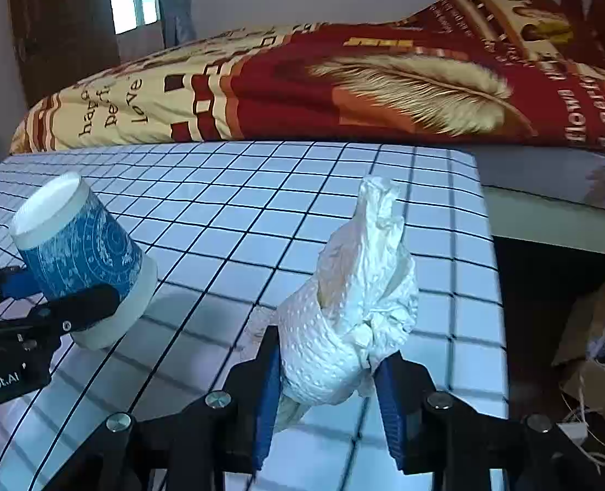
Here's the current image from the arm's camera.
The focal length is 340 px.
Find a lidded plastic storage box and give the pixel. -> Not in the image.
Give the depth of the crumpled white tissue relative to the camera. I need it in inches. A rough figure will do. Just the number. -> 4
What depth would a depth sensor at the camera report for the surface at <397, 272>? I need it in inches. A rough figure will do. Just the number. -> 4
